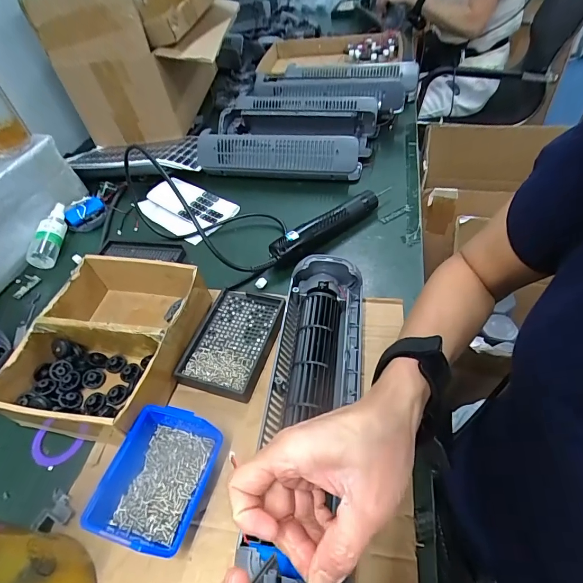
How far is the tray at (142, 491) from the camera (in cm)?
34.4
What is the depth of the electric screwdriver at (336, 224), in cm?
57.6
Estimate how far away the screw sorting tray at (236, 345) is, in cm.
45.7
